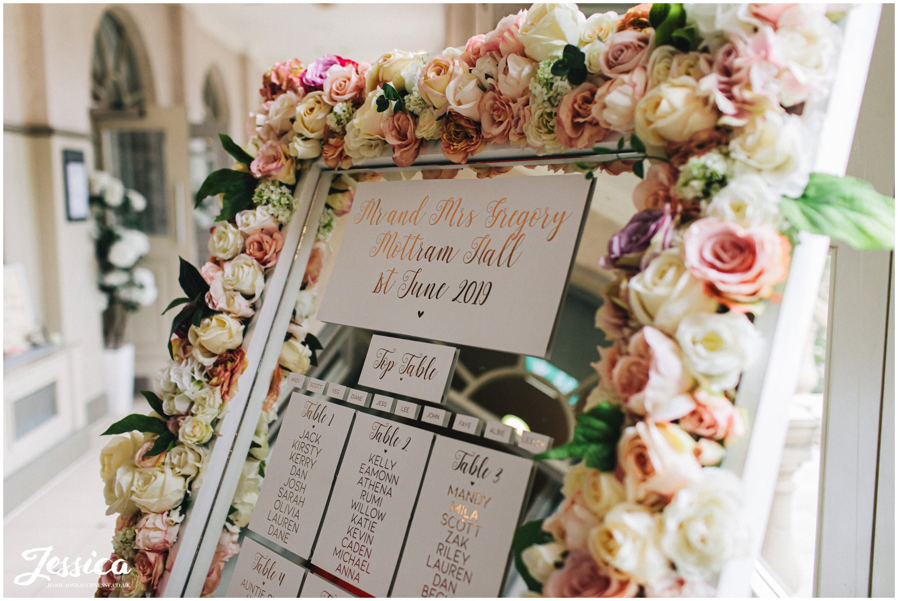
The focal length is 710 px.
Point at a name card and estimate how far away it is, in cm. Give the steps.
Location: (458, 260)
Edges: (332, 276), (576, 243)
Size in the image = √((576 − 332)² + (276 − 243)²) = 246 px
Physical size ≈ 25.5 cm
Depth = focal length × physical size / size in the image = 710 × 25.5 / 246 = 73.6 cm
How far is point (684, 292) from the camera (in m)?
0.533
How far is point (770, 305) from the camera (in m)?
0.548
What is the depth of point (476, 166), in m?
0.753
